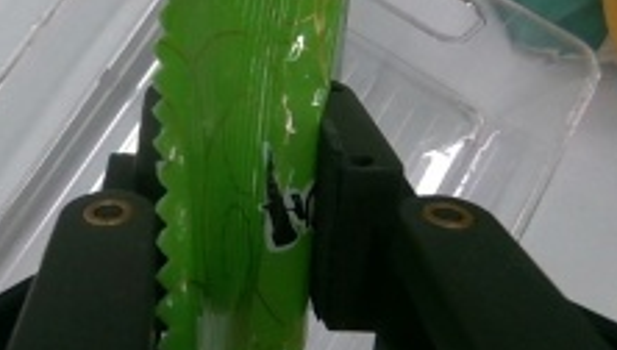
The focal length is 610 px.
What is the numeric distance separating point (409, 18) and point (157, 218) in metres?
0.23

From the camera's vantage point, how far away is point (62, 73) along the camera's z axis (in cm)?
24.7

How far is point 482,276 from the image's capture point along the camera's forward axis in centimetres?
7.2

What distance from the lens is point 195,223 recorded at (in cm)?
7.8

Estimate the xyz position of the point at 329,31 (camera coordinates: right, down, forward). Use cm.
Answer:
(0.3, -2.3, 9.8)

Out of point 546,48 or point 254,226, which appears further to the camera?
point 546,48

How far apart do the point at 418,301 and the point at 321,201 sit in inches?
0.96

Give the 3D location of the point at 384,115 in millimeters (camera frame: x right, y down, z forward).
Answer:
(32, -26, 268)

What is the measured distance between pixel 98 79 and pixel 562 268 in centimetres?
20.9

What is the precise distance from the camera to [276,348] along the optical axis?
0.10 meters

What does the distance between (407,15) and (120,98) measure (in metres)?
0.13

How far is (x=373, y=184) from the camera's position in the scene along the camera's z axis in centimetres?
8.6

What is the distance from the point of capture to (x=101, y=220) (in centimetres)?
7.7

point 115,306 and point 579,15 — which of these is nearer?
point 115,306

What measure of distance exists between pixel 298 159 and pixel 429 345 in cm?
3.4

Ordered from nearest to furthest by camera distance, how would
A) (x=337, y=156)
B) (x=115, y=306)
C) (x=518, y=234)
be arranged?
(x=115, y=306)
(x=337, y=156)
(x=518, y=234)

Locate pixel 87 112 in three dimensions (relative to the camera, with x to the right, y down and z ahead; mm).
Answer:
(-94, -27, 245)

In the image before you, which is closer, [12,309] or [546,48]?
[12,309]

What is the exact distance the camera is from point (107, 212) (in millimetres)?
79

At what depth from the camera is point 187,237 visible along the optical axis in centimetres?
7.6

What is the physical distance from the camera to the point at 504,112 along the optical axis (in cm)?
27.9

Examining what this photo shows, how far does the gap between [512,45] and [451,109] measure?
0.04 metres

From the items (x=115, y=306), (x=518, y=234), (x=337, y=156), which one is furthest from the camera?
(x=518, y=234)
